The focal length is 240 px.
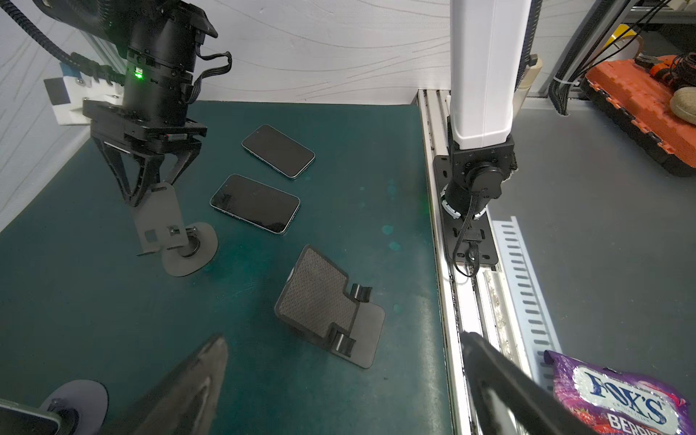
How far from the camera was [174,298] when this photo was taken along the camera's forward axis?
0.338 metres

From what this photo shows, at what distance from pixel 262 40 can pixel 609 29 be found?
2.164ft

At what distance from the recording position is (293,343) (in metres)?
0.305

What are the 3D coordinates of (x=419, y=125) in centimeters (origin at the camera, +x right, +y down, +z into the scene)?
(15.8, -16.4, 50.9)

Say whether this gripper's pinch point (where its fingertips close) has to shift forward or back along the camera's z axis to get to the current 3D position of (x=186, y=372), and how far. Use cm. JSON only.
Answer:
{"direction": "back", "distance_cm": 2.3}

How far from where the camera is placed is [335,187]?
1.420ft

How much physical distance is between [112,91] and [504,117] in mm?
385

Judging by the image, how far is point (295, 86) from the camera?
23.36 inches

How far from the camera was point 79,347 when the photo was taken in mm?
309

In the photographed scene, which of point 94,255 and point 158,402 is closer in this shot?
point 158,402

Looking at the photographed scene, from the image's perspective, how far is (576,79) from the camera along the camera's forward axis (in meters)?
0.504

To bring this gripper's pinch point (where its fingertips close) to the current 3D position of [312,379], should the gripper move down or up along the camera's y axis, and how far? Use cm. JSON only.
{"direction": "down", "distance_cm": 13.6}

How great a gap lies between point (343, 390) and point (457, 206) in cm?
27.6

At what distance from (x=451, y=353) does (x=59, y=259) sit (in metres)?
0.581

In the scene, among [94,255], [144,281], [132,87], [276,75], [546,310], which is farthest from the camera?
[276,75]

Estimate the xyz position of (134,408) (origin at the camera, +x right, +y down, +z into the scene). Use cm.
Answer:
(-5.3, 4.7, 6.1)

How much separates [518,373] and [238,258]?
36.5 cm

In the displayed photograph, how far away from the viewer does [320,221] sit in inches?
15.62

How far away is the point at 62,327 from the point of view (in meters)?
0.322

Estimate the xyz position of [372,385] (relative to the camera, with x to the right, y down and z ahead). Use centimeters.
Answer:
(3.3, 18.9, 28.0)

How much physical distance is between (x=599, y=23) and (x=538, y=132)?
186mm

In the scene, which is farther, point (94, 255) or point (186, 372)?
point (94, 255)

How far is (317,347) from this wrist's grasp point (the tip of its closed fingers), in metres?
0.236

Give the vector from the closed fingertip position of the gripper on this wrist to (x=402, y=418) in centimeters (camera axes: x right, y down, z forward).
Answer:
(6.4, 16.2, 16.8)

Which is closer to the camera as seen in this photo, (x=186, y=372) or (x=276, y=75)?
(x=186, y=372)

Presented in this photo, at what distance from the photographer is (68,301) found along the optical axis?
0.340m

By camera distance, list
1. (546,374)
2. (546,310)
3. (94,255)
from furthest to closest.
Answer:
(94,255) → (546,310) → (546,374)
